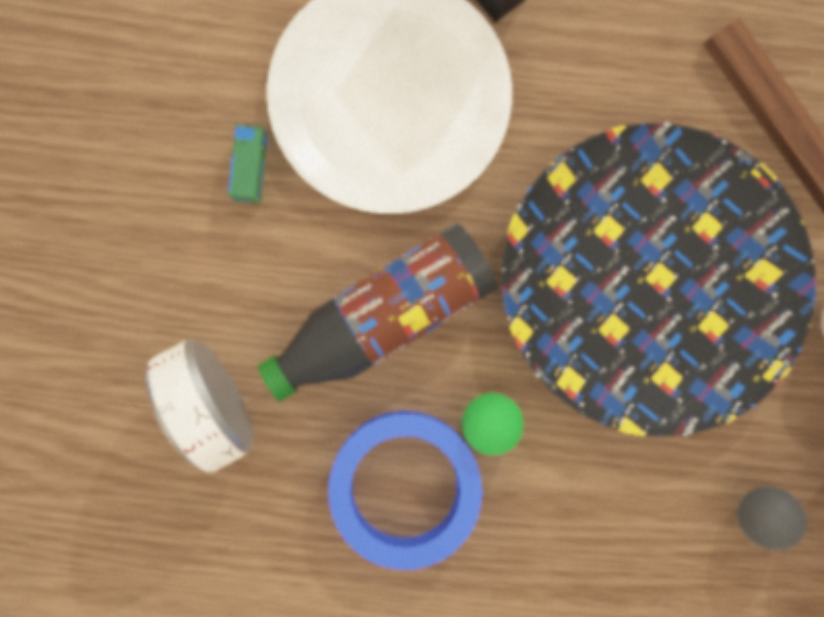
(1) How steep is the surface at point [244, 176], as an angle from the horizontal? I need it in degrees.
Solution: 1 degree
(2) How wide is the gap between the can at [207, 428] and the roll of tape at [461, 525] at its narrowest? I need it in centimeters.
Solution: 6 cm
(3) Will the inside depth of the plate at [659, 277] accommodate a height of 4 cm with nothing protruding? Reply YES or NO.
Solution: NO
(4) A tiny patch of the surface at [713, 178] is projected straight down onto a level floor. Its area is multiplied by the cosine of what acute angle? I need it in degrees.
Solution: 28 degrees
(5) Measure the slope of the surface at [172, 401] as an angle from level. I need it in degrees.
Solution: 12 degrees
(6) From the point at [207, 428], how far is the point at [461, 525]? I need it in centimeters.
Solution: 19 cm
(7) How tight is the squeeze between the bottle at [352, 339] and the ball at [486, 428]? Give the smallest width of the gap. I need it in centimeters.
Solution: 6 cm
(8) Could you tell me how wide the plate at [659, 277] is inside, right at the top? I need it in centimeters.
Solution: 22 cm
